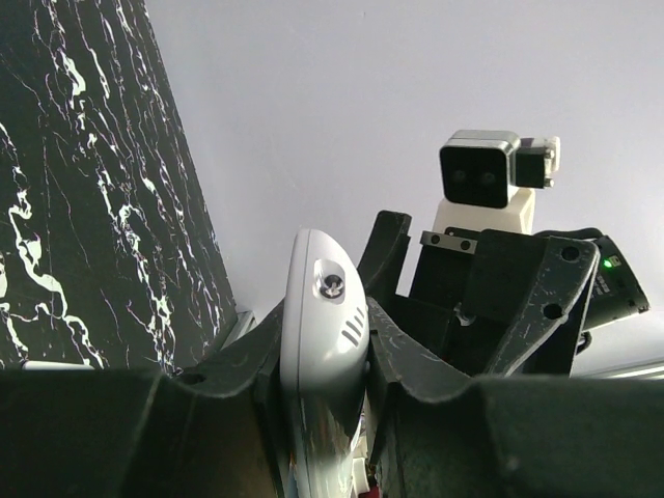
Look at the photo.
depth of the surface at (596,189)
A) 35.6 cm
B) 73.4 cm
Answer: B
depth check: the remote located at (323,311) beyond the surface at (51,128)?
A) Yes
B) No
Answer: B
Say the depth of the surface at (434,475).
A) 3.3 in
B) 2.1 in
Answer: B
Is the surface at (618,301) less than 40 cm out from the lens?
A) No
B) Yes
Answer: B
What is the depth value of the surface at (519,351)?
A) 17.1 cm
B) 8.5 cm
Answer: A
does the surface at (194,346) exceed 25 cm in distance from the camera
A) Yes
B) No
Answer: A
